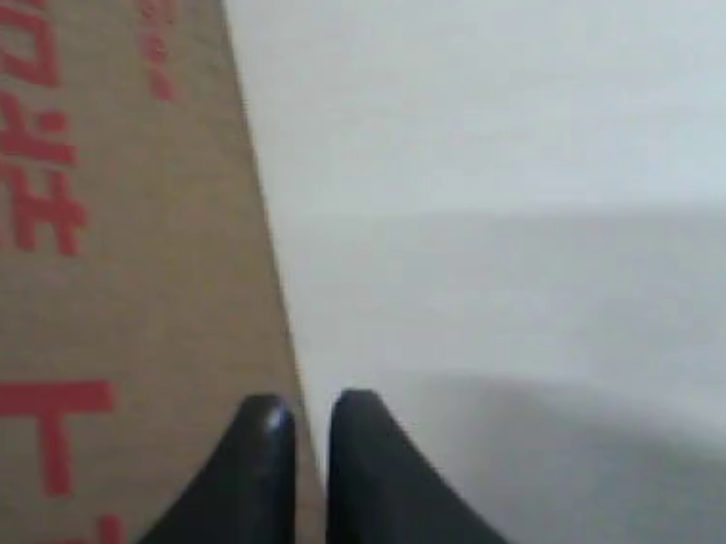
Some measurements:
Say which is nearer to the lens: point column 328, row 353 or point column 659, row 4.
point column 659, row 4
I'd like the distance from the camera to point column 313, row 48. Answer in millimeters.
190 mm
Checking: how far is point column 521, row 257 from my camera right now (millimeters)?
159 mm
Q: distance between point column 707, row 387 and point column 328, row 353 (millimeters)?
71 mm
Checking: how far is point column 707, row 387 from my camera right now (millimeters)?
140 mm
how far away is point column 709, row 154 from the camera in this shot
Answer in millimeters.
141 mm
Give me the depth of point column 529, row 202. Answer in millimeters.
159 mm
